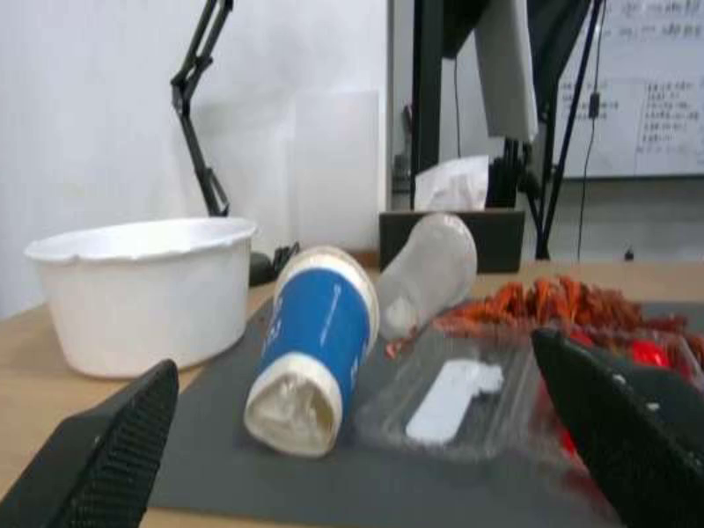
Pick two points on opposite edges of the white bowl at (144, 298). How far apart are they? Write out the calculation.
Real span: about 19.0 cm
Edge pixels: (49, 311), (248, 284)
Span in the image = sqrt((248 - 49)^2 + (311 - 284)^2) = 201 px
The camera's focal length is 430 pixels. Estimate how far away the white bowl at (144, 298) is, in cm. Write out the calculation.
Depth = focal length * real span / span in the image = 430 * 19.0 / 201 = 40.6 cm
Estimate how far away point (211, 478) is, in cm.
27.1
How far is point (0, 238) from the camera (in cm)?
99.3
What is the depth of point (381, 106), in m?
0.787
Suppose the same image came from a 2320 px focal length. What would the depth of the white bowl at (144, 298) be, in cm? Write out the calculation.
Depth = focal length * real span / span in the image = 2320 * 19.0 / 201 = 219.3 cm
